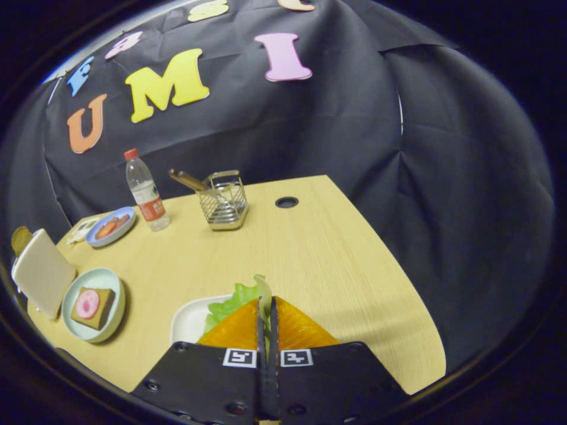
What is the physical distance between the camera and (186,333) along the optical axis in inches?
6.58

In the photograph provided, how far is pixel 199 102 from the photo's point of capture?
535mm

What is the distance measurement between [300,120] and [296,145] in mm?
112

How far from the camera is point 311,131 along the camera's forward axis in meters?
0.646

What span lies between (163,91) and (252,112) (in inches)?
15.51

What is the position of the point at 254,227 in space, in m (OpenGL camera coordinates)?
(-0.060, -0.036, -0.392)

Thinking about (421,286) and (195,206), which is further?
(421,286)

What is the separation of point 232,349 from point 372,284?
0.232 m

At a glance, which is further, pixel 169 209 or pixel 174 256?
pixel 169 209

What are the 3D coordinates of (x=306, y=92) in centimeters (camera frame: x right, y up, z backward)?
(9.1, 49.9, -55.6)

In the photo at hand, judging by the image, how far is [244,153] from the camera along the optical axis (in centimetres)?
66.7

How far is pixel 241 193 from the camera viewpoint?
44.6cm

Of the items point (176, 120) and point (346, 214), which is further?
point (176, 120)

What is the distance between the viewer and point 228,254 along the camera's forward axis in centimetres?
32.4

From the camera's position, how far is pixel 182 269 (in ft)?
0.958

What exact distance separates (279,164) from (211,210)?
0.355m

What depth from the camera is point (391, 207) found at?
0.756 metres

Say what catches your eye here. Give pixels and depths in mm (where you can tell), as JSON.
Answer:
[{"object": "pale green plate", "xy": [114, 303]}, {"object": "water bottle", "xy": [146, 198]}, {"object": "wire basket", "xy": [225, 203]}, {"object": "leafy greens", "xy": [234, 300]}, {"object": "white tray", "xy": [188, 321], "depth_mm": 185}, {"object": "wooden table", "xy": [313, 254], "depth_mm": 307}]
